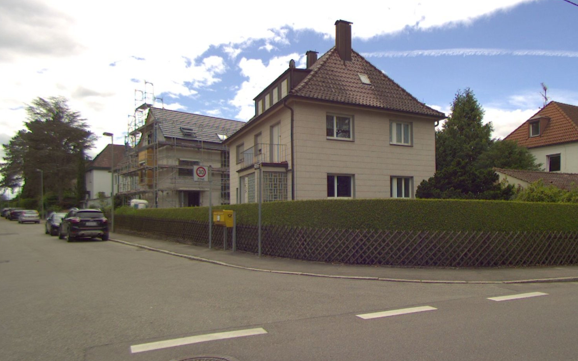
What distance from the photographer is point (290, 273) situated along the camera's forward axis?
9.46m

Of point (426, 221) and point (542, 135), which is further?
point (542, 135)

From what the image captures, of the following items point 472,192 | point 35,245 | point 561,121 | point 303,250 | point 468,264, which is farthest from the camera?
point 561,121

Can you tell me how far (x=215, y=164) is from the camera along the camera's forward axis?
131 ft

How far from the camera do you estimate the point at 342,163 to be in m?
18.6

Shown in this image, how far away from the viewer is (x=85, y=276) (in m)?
9.54

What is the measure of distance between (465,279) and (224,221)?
8.24 m

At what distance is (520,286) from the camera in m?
7.54

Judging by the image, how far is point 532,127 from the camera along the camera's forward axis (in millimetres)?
31646

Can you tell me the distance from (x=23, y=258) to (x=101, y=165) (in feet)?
168

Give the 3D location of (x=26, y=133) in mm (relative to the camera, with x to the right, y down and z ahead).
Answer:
(-39128, -6642, 62009)

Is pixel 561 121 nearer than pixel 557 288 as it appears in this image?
No

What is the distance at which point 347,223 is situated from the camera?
35.9 feet

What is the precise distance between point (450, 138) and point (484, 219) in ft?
65.5

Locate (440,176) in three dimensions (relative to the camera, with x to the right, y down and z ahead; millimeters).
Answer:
(6726, -162, 16594)

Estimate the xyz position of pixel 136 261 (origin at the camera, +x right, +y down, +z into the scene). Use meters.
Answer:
(-4.59, 2.39, 12.03)

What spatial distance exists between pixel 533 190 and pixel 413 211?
1012 centimetres

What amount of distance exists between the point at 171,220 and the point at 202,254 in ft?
20.9

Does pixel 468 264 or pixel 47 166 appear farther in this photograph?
pixel 47 166

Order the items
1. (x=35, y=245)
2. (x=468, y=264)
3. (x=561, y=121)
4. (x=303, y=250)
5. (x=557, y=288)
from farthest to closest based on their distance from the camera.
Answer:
(x=561, y=121), (x=35, y=245), (x=303, y=250), (x=468, y=264), (x=557, y=288)

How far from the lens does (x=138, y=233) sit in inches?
877

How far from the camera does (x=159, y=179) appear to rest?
3802cm

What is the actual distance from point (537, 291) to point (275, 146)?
14680 mm
